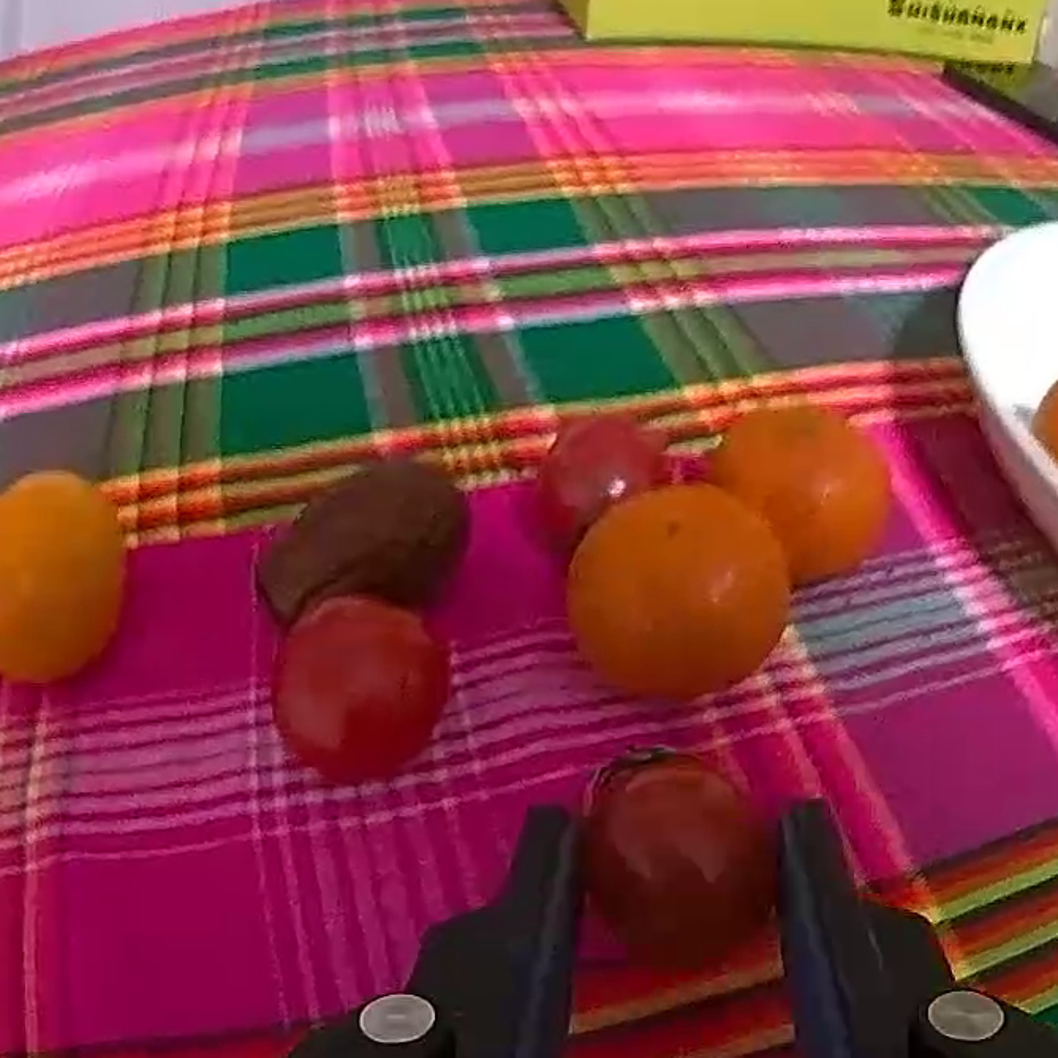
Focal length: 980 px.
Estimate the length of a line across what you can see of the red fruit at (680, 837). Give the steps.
Real span ≈ 2.6 cm
Edge pixels: (680, 755), (680, 967)
Apparent span = 967 − 755 = 212 px
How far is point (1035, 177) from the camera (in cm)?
36.0
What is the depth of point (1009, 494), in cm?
21.7
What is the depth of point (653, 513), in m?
0.16
